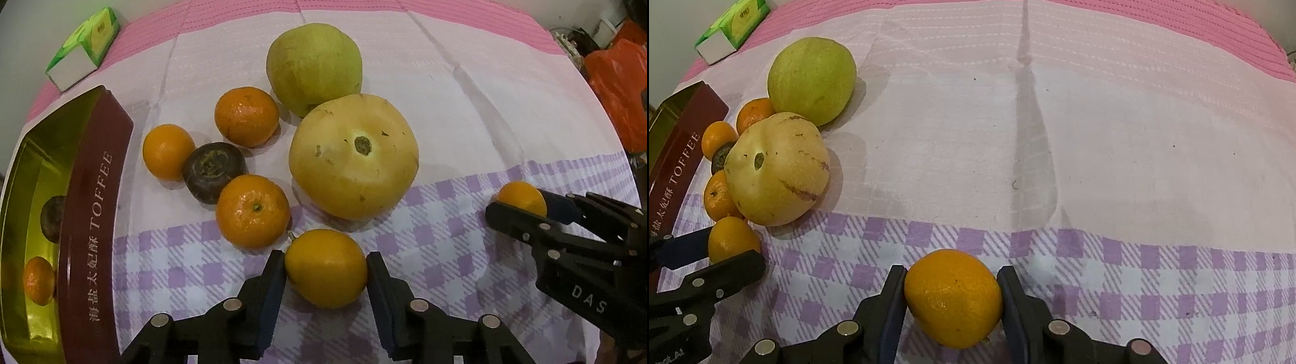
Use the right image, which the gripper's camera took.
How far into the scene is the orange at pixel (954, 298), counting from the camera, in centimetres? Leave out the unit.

9.4

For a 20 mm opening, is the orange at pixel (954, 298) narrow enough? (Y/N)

N

